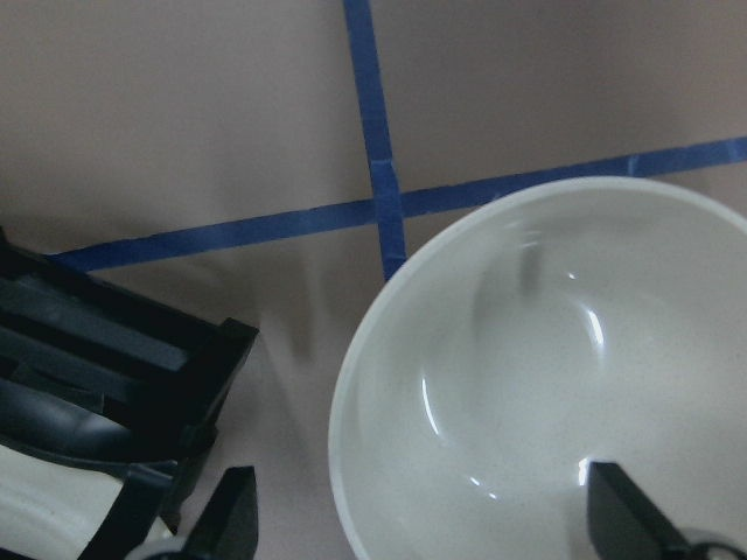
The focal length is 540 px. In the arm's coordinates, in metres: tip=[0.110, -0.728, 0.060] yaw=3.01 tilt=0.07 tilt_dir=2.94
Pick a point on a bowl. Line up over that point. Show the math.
Bowl: at (562, 333)
Spot straight below the gripper: (402, 419)
Gap right in the picture ≈ 0.067 m
Gap up in the picture ≈ 0.028 m
Picture right, in the arm's axes = (cos(yaw), sin(yaw)) = (cos(3.01), sin(3.01)) = (-0.991, 0.131)
Picture up, in the arm's axes = (-sin(yaw), cos(yaw)) = (-0.131, -0.991)
Move = gap right * picture right + gap up * picture up = 0.067 * (-0.991, 0.131) + 0.028 * (-0.131, -0.991) = (-0.070, -0.019) m
New position = tip + move = (0.110, -0.728) + (-0.070, -0.019) = (0.040, -0.747) m
Distance to move = sqrt((-0.070)^2 + (-0.019)^2) = 0.073 m
Lined up before moving (within 0.02 m)? 0.073 >= 0.02, so no
